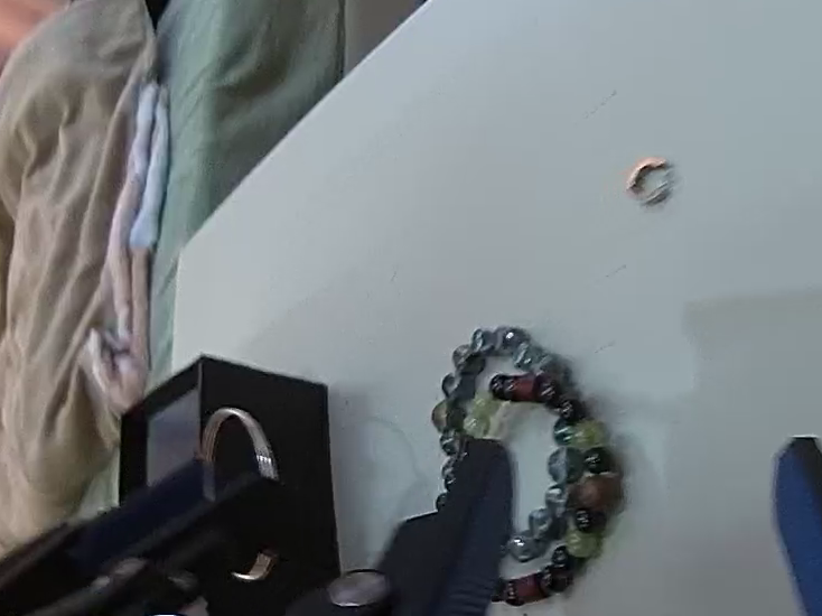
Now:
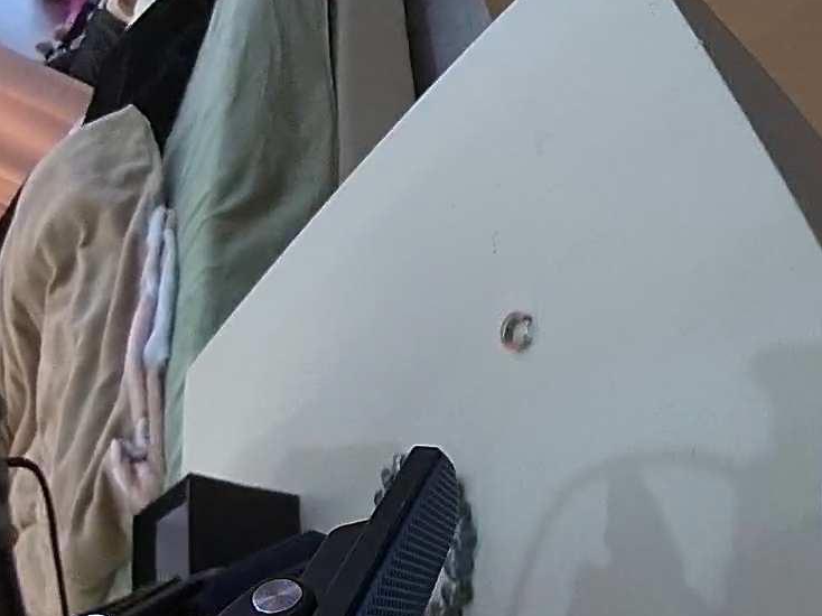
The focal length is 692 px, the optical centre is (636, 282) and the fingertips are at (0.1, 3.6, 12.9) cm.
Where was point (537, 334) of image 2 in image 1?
[676, 186]
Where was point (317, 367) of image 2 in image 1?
[354, 238]
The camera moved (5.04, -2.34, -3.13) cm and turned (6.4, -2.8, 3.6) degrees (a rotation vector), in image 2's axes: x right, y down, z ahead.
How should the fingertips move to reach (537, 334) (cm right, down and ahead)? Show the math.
In image 1: (676, 186)
Lens distortion: small
With the camera's turn undone = (676, 186) rotated by (-6.4, 2.8, -3.6) degrees = (706, 260)
Disparity in x = 706 - 537 = 169 px
Pixels from centre = 706 - 636 = 70 px
Depth = (focal length * move right - pixels from centre * move ahead) / disparity = (692 * 5.04 - 70 * (-3.13)) / 169 = (3487.68 - (-219.1)) / 169 = 3706.78 / 169 = 21.9 cm
Right of the camera = (x - centre x) * depth / focal length = (537 - 636) * 21.9 / 692 = -3.1 cm
Down from the camera = (y - centre y) * depth / focal length = (334 - 282) * 21.9 / 692 = 1.6 cm
From the fingertips = (right, down, depth) - fingertips = (-3.1, 1.6, 21.9) - (0.1, 3.6, 12.9) = (-3.2, -2.0, 9.0) cm
Between the fingers? no
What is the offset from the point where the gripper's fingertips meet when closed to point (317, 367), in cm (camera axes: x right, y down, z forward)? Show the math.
In image 1: (354, 238)
Lens distortion: too large to triangulate
Depth ≈ 31.3 cm
Right of the camera ≈ -15.7 cm
Down from the camera ≈ 4.2 cm
From the fingertips = (right, down, depth) - fingertips = (-15.7, 4.2, 31.3) - (0.1, 3.6, 12.9) = (-15.8, 0.6, 18.4) cm
Between the fingers? no
